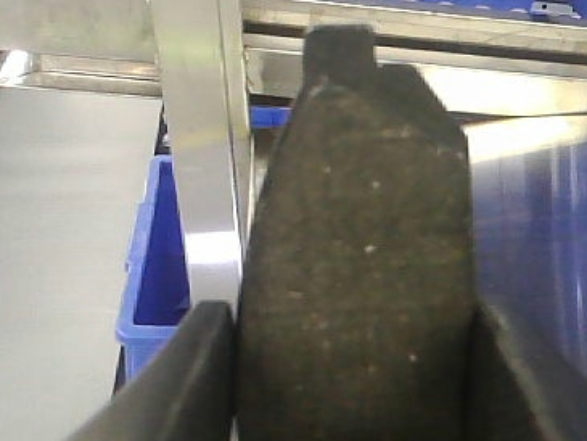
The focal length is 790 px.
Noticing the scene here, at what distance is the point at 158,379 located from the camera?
0.094 m

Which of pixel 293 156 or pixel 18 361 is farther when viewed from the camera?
pixel 18 361

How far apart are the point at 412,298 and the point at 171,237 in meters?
0.948

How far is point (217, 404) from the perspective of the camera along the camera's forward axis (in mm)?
100

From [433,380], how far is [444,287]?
1.4 cm

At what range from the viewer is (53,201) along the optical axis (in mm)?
1887

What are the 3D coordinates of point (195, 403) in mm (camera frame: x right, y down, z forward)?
(-10, 20, 90)

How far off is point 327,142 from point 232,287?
2.024 feet

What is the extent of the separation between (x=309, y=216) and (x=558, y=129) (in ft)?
1.877

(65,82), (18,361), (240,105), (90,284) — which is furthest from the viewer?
(90,284)

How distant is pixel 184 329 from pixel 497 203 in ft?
1.545

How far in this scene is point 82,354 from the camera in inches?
59.50

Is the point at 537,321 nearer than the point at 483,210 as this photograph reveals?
Yes

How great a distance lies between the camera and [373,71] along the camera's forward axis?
111 mm

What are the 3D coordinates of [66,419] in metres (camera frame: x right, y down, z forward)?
(-0.374, 0.328, 1.403)

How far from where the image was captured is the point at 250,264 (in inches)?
4.35

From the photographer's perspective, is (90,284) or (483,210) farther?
(90,284)

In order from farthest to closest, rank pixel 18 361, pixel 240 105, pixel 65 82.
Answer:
pixel 18 361
pixel 65 82
pixel 240 105

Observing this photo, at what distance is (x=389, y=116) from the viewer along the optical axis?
104mm

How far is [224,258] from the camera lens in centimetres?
70.0

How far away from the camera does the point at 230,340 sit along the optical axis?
111mm

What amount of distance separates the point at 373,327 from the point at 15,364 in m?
1.501

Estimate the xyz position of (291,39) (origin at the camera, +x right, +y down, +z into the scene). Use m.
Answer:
(-0.001, -0.144, 0.626)
